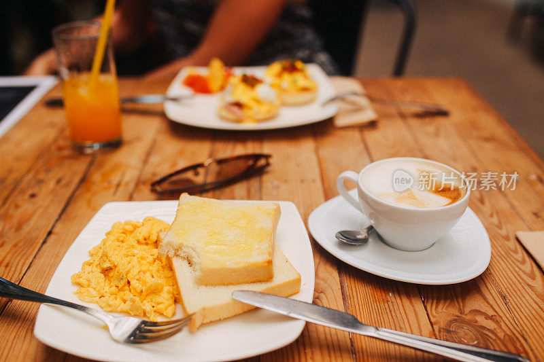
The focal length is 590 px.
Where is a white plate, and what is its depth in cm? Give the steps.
Location: (185, 341)
Endpoints: (40, 307), (311, 295)
Apparent size = sqrt((311 - 40)^2 + (307 - 295)^2) = 271 px
Real size: about 20.2 cm
Depth = focal length * real size / apparent size = 590 * 20.2 / 271 = 44.0 cm
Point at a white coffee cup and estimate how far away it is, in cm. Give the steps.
Location: (407, 203)
Endpoints: (336, 183), (462, 215)
Apparent size = sqrt((462 - 336)^2 + (215 - 183)^2) = 130 px
Real size: about 11.2 cm
Depth = focal length * real size / apparent size = 590 * 11.2 / 130 = 50.8 cm
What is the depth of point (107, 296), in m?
0.463
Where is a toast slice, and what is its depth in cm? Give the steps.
Location: (221, 294)
Endpoints: (181, 298), (300, 278)
Apparent size = sqrt((300 - 181)^2 + (298 - 278)^2) = 121 px
Real size: about 9.3 cm
Depth = focal length * real size / apparent size = 590 * 9.3 / 121 = 45.3 cm
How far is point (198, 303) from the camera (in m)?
0.444
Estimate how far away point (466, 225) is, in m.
0.554
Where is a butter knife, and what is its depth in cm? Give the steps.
Location: (132, 100)
Endpoints: (45, 102), (192, 96)
Apparent size = sqrt((192 - 45)^2 + (102 - 96)^2) = 147 px
Real size: about 21.8 cm
Depth = focal length * real size / apparent size = 590 * 21.8 / 147 = 87.5 cm
